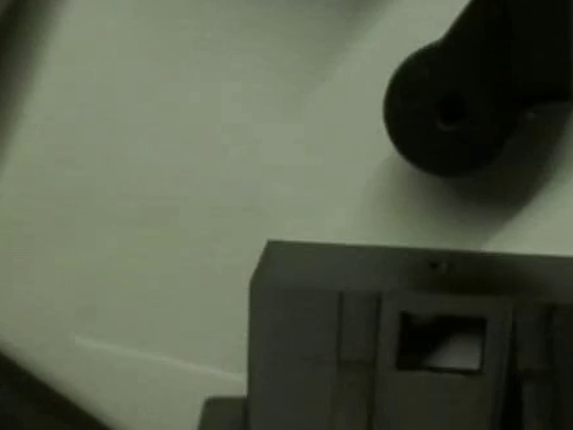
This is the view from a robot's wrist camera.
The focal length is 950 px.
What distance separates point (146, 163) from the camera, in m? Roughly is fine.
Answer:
I'd estimate 0.21 m.
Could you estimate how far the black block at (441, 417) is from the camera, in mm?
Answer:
The black block at (441, 417) sits about 156 mm away.
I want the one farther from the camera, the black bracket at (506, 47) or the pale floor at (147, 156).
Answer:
The pale floor.
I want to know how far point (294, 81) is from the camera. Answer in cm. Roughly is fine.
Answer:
21 cm.
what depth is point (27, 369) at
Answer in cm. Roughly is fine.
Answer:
I'd estimate 23 cm.
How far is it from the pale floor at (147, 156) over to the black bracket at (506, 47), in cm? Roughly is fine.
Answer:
That's roughly 9 cm.
